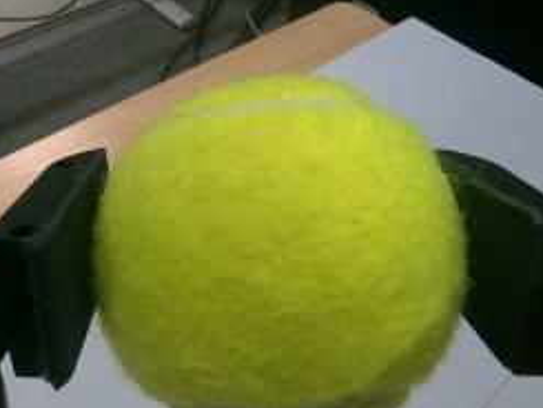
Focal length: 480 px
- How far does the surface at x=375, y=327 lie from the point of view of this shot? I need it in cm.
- It's 7.8 cm away.
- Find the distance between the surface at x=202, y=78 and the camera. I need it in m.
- Around 0.517 m.
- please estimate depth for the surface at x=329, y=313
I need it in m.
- Approximately 0.075 m.
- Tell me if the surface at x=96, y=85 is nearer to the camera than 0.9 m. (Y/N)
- N
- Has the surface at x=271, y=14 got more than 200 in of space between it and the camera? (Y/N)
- N
